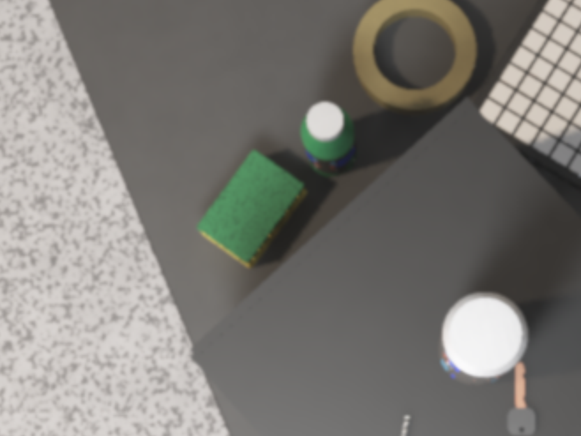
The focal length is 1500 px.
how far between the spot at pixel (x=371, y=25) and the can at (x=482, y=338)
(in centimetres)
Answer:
I'd say 50 centimetres.
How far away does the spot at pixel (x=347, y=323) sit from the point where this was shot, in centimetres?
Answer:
Estimated at 108 centimetres.
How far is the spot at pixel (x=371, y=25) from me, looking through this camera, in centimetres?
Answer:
Roughly 137 centimetres from the viewpoint.
